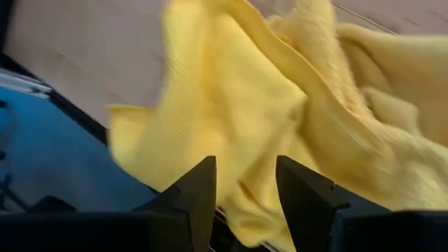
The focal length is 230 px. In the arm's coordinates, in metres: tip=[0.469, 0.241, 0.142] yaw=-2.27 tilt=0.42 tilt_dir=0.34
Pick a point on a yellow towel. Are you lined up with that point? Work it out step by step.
Yellow towel: pixel (231, 120)
Where the gripper would land: (267, 144)
Offset right in the picture ≈ -0.025 m
Offset up in the picture ≈ 0.016 m
Picture right, in the arm's axes = (cos(yaw), sin(yaw)) = (cos(-2.27), sin(-2.27)) = (-0.644, -0.765)
Picture up, in the arm's axes = (-sin(yaw), cos(yaw)) = (0.765, -0.644)
Move = offset right * picture right + offset up * picture up = -0.025 * (-0.644, -0.765) + 0.016 * (0.765, -0.644) = (0.028, 0.009) m
Goal = tip + move = (0.469, 0.241) + (0.028, 0.009) = (0.497, 0.250) m
Length of the move = sqrt(0.028^2 + 0.009^2) = 0.029 m
Lined up (within 0.02 m)? 0.029 >= 0.02, so no
